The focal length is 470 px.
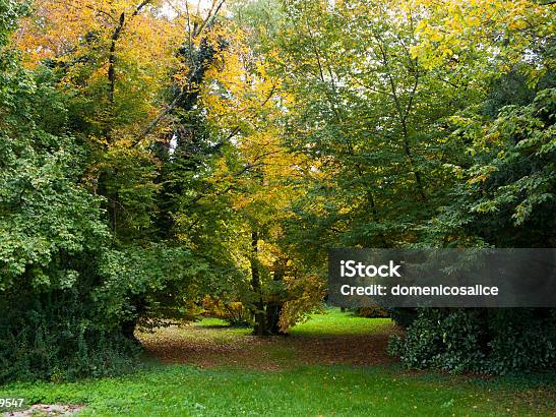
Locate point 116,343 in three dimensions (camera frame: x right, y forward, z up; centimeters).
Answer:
(-345, 994, -287)

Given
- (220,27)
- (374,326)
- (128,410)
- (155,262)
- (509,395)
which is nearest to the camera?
(128,410)

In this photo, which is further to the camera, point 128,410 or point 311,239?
point 311,239

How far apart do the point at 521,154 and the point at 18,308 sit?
9280 mm

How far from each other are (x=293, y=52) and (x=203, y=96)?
3073mm

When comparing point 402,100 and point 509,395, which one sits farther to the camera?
point 402,100

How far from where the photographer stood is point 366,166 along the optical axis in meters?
10.5

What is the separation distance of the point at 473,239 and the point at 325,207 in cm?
344

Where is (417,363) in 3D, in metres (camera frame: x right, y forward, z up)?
(3.04, 10.26, -3.39)

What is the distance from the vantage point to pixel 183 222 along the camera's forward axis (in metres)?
12.4

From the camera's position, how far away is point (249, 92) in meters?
11.7

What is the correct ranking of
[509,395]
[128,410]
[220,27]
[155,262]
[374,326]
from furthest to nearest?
[374,326] > [220,27] > [155,262] > [509,395] > [128,410]

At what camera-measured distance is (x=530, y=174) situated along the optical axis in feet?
23.2

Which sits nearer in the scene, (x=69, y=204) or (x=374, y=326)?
(x=69, y=204)

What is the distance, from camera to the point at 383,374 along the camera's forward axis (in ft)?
31.8

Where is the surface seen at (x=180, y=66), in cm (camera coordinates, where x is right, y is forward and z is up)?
(-257, 1229, 373)

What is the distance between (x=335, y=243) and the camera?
10.3 meters

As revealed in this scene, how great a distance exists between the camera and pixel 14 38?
1118 centimetres

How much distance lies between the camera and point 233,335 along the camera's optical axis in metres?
18.3

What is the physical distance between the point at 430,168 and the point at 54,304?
7940 mm

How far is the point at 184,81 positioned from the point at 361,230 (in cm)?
620

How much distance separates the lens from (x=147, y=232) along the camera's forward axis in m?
11.5

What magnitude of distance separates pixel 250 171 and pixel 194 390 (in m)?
6.05
